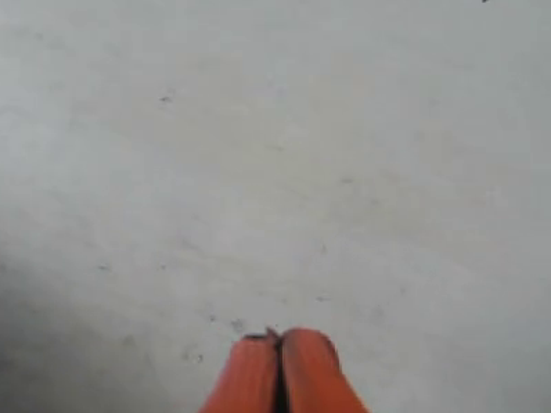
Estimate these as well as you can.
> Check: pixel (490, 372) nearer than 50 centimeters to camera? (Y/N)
Y
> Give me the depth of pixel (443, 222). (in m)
Its depth is about 0.205 meters.
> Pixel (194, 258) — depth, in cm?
Around 20.9 centimeters.
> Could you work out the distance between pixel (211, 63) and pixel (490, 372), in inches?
The distance is about 4.9 inches.
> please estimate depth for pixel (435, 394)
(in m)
Approximately 0.203 meters.
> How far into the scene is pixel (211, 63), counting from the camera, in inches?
Close to 8.3 inches.
